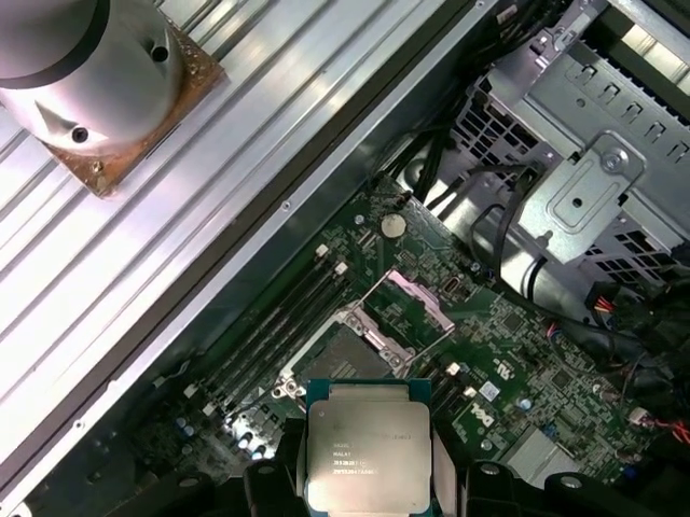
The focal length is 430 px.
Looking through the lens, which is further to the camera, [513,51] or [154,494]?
[513,51]

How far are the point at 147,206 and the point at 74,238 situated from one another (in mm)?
70

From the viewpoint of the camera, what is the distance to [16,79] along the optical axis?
0.27m

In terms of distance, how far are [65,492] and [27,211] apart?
0.26 meters

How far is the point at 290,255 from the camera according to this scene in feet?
1.12

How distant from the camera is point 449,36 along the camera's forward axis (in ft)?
0.67

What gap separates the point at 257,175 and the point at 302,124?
0.199 ft

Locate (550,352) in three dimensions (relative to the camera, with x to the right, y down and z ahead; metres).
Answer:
(0.164, 0.071, 0.339)

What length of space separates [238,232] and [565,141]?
0.702 ft

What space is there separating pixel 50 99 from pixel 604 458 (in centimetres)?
49.3

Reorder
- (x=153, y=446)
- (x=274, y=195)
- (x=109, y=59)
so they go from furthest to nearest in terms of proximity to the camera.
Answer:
1. (x=153, y=446)
2. (x=109, y=59)
3. (x=274, y=195)

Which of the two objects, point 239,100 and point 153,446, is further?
point 239,100

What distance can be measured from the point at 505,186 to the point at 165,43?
12.12 inches

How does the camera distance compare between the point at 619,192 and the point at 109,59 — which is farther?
the point at 109,59

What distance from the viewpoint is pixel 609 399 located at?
0.34m

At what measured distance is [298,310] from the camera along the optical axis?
34.3 centimetres

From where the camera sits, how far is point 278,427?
33.6cm

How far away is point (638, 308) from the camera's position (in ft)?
0.83

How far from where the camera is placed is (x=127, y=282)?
1.216 feet

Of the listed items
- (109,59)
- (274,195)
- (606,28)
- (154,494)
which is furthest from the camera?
(109,59)

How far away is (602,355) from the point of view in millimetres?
348

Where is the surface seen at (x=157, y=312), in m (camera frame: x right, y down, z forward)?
(-0.086, 0.022, 0.194)

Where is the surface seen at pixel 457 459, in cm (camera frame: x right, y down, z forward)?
(3.2, 5.5, 11.9)
